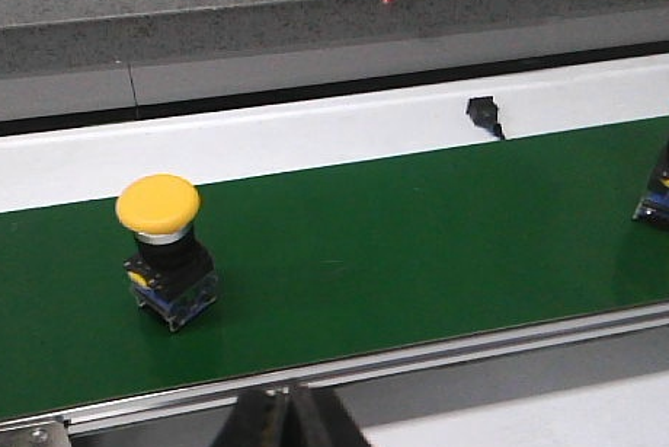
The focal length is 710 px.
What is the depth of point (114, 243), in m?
0.413
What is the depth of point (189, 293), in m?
0.354
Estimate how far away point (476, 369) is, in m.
0.435
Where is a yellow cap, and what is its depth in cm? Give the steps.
Pixel: (160, 203)
Opposite edges: (117, 203), (199, 203)
Size in pixels = 199 - 117 = 82 px
Real size ≈ 3.7 cm
Distance from the camera = focal length * real size / size in pixels = 710 * 3.7 / 82 = 32.0 cm
